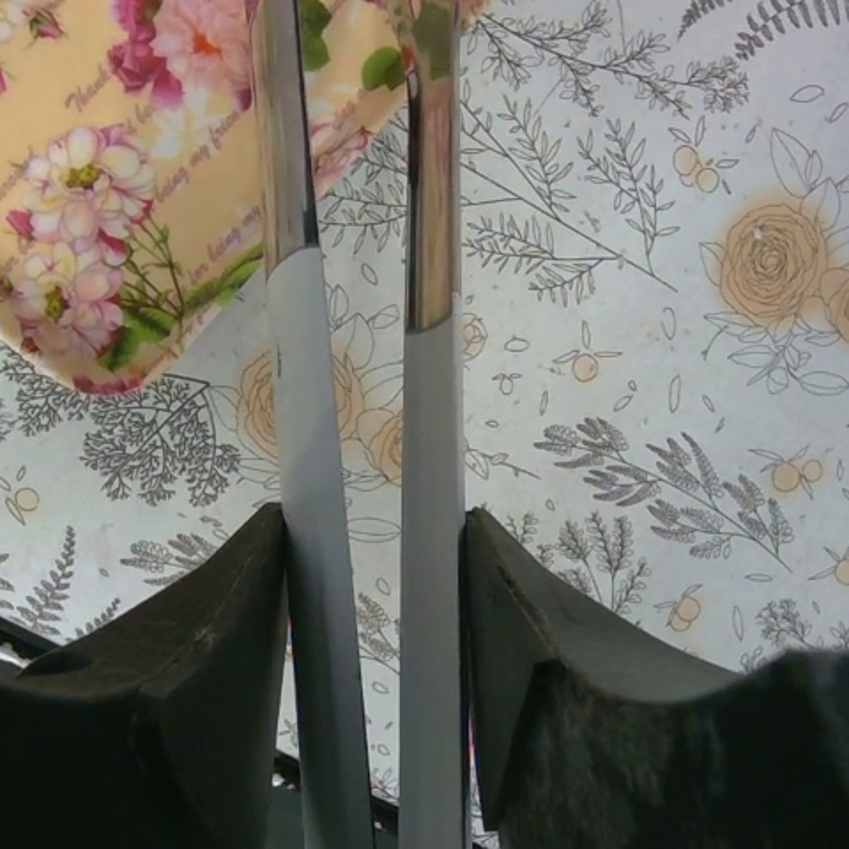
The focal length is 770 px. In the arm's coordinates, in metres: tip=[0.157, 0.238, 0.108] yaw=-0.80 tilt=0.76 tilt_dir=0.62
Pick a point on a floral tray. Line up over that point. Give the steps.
Floral tray: at (16, 131)
Where the gripper would land: (376, 527)
Gap right in the picture: about -0.092 m
Gap up in the picture: about 0.098 m
Picture right, in the arm's axes = (cos(yaw), sin(yaw)) = (cos(-0.80), sin(-0.80)) = (0.697, -0.717)
Picture up, in the arm's axes = (-sin(yaw), cos(yaw)) = (0.717, 0.697)
Move = gap right * picture right + gap up * picture up = -0.092 * (0.697, -0.717) + 0.098 * (0.717, 0.697) = (0.006, 0.134) m
New position = tip + move = (0.157, 0.238) + (0.006, 0.134) = (0.163, 0.372) m
Length of the move = sqrt(0.006^2 + 0.134^2) = 0.134 m
Lined up to begin with (within 0.02 m)? 0.134 >= 0.02, so no
